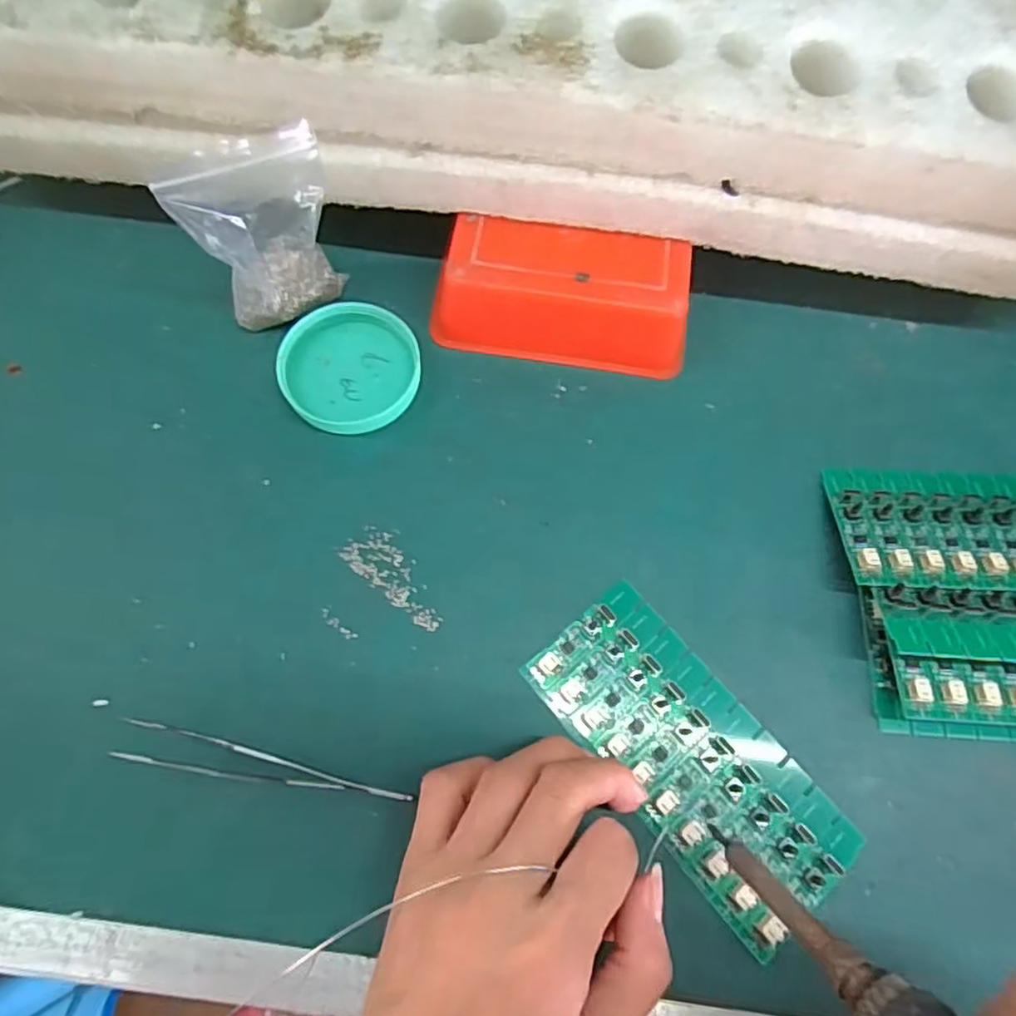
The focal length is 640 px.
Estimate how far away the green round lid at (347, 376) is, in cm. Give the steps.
Edge pixels: (275, 368), (421, 368)
Real size across the line of sight ≈ 7.2 cm
Size in pixels = 421 − 275 = 146 px
Depth = focal length × real size ÷ size in pixels = 640 × 7.2 ÷ 146 = 31.6 cm
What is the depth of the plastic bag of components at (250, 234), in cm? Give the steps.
Edge pixels: (219, 144), (306, 313)
Real size across the line of sight ≈ 8.7 cm
Size in pixels = √((306 − 219)² + (313 − 144)²) = 190 px
Depth = focal length × real size ÷ size in pixels = 640 × 8.7 ÷ 190 = 29.3 cm
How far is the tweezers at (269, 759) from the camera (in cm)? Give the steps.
Edge pixels: (122, 719), (409, 803)
Real size across the line of sight ≈ 11.7 cm
Size in pixels = √((409 − 122)² + (803 − 719)²) = 299 px
Depth = focal length × real size ÷ size in pixels = 640 × 11.7 ÷ 299 = 25.0 cm
